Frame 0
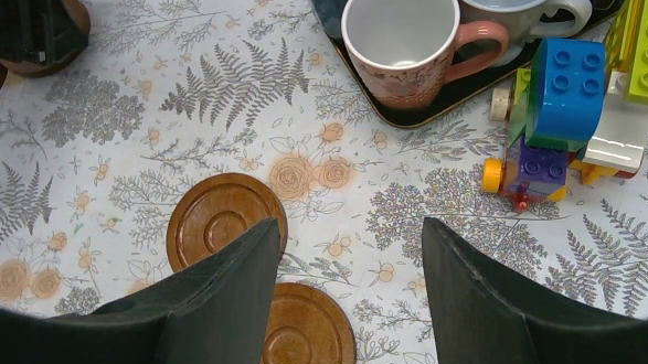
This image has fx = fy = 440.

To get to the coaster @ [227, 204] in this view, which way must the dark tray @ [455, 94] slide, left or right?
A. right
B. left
B. left
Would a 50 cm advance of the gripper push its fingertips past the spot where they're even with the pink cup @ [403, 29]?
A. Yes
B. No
A. Yes
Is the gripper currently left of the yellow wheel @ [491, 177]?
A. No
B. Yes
B. Yes
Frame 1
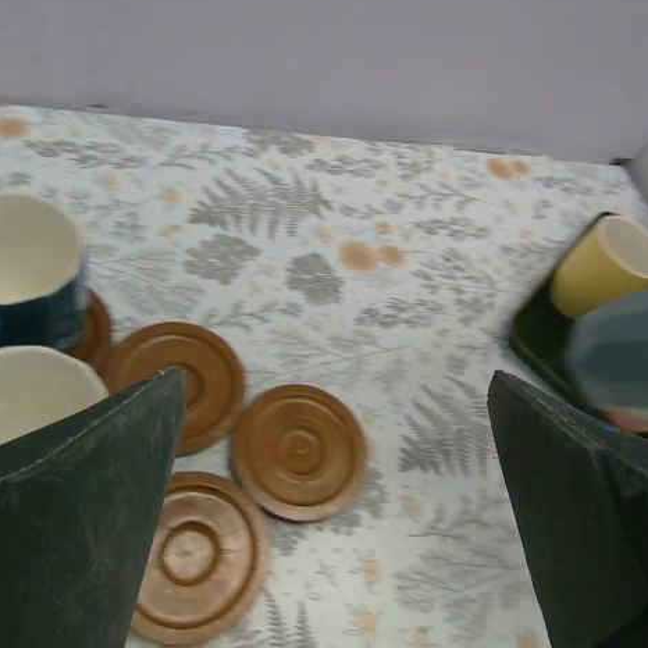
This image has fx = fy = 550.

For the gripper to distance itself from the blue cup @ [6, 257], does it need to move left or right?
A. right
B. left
A. right
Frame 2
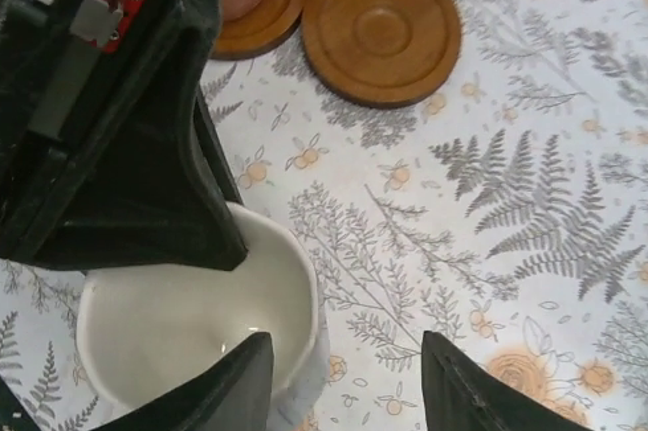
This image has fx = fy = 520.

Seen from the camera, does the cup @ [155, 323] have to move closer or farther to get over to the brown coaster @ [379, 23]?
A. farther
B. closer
A. farther
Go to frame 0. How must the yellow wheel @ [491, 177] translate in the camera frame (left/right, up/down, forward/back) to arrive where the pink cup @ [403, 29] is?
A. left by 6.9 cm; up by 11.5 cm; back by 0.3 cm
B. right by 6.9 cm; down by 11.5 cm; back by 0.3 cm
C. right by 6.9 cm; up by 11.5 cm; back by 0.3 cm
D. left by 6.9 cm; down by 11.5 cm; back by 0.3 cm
A. left by 6.9 cm; up by 11.5 cm; back by 0.3 cm
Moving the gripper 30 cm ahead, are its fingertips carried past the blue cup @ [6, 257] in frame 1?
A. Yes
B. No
A. Yes
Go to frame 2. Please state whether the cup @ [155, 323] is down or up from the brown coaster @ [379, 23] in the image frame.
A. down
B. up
A. down
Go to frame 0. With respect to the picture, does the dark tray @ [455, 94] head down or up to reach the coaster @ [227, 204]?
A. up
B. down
B. down
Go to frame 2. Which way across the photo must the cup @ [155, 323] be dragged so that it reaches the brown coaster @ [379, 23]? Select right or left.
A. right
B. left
A. right
